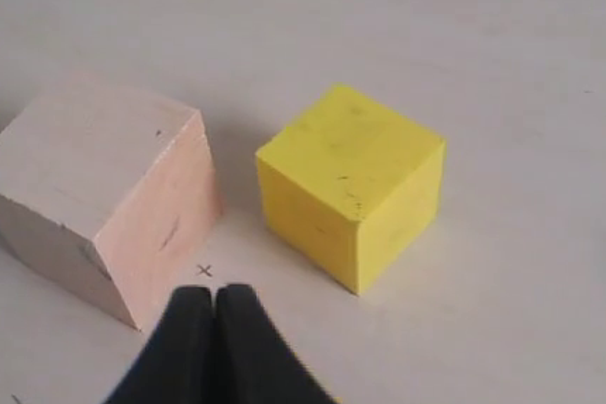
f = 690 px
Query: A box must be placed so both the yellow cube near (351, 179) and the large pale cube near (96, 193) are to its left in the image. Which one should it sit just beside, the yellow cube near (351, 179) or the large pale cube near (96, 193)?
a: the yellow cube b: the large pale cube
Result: a: the yellow cube
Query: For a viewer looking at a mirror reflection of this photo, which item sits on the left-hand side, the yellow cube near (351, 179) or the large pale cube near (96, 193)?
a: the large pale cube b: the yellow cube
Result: b: the yellow cube
